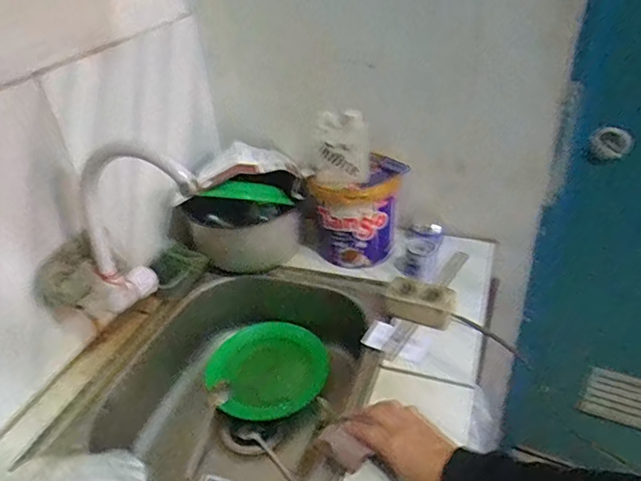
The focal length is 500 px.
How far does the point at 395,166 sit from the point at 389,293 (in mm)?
228

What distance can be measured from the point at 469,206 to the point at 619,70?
45.9 cm

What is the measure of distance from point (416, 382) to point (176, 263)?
459mm

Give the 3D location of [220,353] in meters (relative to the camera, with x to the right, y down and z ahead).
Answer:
(-0.188, 0.212, 0.947)

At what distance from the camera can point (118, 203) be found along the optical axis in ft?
2.752

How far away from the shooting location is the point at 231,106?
1.029m

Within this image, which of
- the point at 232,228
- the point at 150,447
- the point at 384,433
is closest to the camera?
the point at 384,433

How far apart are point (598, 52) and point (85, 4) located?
67.4 cm

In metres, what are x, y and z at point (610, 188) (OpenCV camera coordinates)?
(0.467, -0.084, 0.811)

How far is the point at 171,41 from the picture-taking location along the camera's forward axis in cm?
90.0

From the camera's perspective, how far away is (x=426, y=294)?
0.791 metres

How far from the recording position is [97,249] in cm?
71.5

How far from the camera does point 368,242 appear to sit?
0.899 m

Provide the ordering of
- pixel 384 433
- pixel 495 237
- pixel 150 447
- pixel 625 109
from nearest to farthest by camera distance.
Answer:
pixel 384 433, pixel 625 109, pixel 150 447, pixel 495 237

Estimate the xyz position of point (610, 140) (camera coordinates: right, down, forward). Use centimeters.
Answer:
(50.1, -17.3, 86.9)

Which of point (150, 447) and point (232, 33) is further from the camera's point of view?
point (232, 33)

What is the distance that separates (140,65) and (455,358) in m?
0.689

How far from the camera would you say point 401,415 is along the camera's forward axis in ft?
2.001

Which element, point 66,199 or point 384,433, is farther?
point 66,199

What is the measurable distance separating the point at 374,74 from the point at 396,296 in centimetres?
40.2

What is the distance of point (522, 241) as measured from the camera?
972 millimetres

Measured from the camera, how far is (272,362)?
940 millimetres

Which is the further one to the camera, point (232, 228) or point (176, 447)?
point (232, 228)
